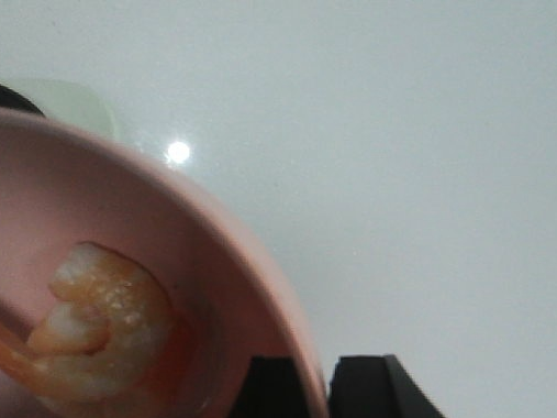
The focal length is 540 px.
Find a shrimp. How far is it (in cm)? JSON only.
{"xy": [106, 358], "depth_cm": 14.0}
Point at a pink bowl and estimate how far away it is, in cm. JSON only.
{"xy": [49, 187], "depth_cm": 13.0}
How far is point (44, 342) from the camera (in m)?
0.139
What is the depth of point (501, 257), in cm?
38.2
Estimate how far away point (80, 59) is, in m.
0.429
